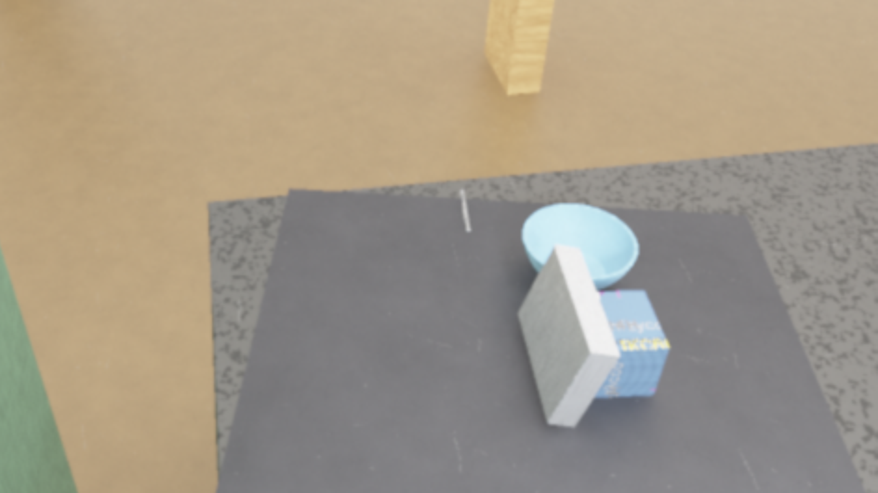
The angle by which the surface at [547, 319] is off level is 75°.
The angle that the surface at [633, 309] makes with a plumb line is 90°.
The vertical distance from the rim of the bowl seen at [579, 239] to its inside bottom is 37 mm.
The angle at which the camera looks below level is 41°.
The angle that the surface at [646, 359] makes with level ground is 90°.
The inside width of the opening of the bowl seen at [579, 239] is 99 mm.
